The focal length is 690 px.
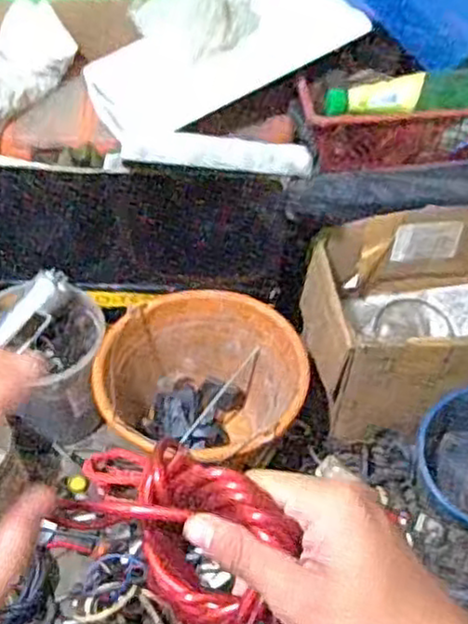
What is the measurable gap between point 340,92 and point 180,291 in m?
0.308

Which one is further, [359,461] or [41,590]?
[359,461]

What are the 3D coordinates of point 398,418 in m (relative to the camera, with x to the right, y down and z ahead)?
(0.216, 0.145, 0.929)

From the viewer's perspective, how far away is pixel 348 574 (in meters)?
0.268

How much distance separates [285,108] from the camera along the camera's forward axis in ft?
3.208

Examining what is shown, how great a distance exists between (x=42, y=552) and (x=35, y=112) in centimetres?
58.4

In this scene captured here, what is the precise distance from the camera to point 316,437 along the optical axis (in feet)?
3.101

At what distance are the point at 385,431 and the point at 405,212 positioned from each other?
28.5cm

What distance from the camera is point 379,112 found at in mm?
937

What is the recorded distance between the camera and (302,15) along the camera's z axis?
3.236 ft

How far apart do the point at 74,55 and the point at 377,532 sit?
0.914 m

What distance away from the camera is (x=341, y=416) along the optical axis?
0.921 meters

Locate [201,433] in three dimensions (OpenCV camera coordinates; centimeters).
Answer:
(-4.3, 16.4, 91.3)

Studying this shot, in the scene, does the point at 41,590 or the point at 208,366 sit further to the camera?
the point at 208,366

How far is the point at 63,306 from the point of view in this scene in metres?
0.888

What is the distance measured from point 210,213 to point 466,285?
15.61 inches

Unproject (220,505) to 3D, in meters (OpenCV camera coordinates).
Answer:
(-0.005, 0.086, 0.298)

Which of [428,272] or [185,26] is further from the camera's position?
[428,272]

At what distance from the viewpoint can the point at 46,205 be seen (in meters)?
0.876

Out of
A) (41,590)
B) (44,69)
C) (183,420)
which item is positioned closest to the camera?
(41,590)

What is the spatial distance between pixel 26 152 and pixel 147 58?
19.8 centimetres

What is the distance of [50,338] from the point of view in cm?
87.5

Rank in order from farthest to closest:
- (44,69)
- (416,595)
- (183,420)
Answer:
(44,69) > (183,420) > (416,595)
